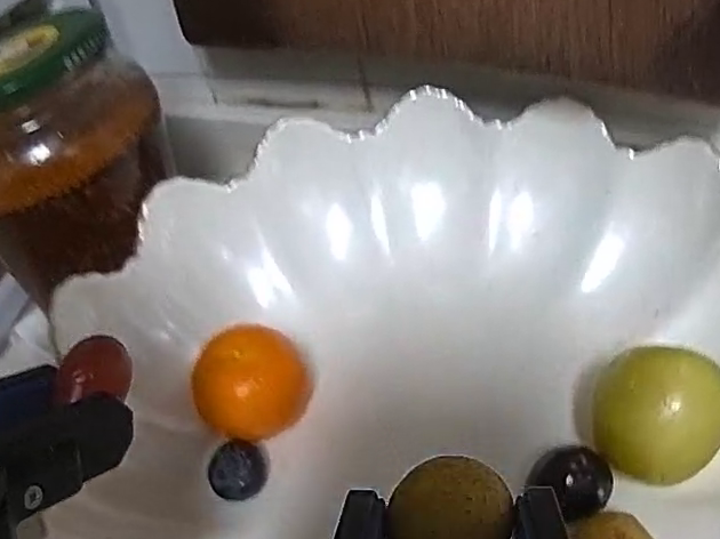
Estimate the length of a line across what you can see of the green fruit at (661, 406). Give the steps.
Actual size ≈ 4.4 cm
Opposite edges: (643, 481), (677, 347)
Size in pixels = √((677 - 643)² + (481 - 347)²) = 138 px
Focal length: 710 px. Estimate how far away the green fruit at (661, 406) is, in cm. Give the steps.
Distance = focal length · actual size / size in pixels = 710 · 4.4 / 138 = 22.6 cm
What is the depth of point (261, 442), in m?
0.260
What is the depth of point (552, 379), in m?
0.271
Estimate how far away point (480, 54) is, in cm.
26.5
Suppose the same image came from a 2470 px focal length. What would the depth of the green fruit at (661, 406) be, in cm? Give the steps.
Distance = focal length · actual size / size in pixels = 2470 · 4.4 / 138 = 78.8 cm
